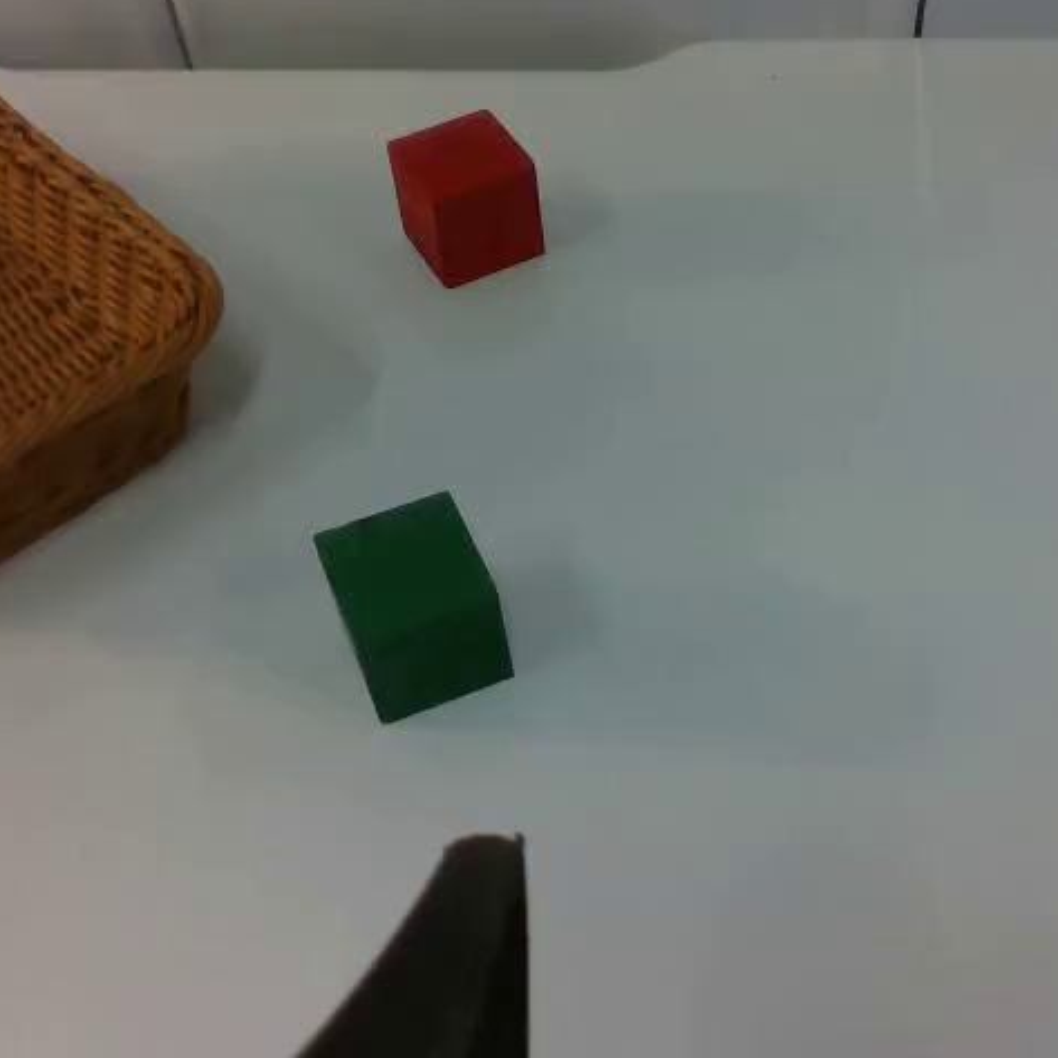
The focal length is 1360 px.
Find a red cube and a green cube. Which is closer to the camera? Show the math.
Red cube: at (466, 195), depth: about 57.2 cm
Green cube: at (417, 607), depth: about 43.1 cm
Compare the depths: 43.1 < 57.2
Closer: green cube
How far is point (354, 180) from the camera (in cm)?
66.2
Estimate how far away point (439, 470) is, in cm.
53.5
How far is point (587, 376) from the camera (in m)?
0.564
